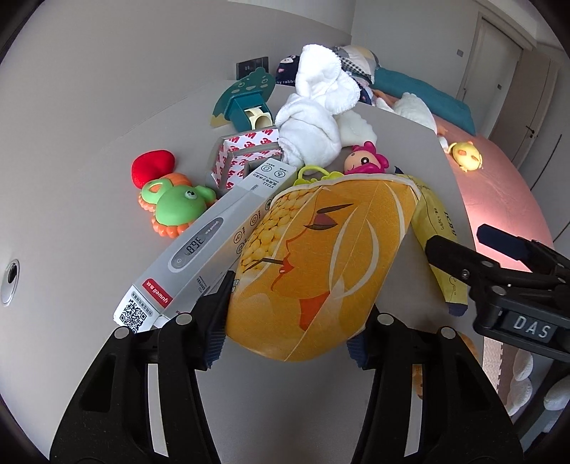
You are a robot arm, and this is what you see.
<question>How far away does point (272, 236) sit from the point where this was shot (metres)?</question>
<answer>0.101 metres</answer>
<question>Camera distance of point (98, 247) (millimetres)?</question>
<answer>135 millimetres</answer>
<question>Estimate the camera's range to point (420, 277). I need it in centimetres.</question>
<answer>14.4 centimetres</answer>
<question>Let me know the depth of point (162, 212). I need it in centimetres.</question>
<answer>13.2 centimetres</answer>
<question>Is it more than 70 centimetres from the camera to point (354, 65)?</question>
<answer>Yes</answer>
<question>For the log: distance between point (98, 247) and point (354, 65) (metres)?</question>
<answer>1.925 metres</answer>
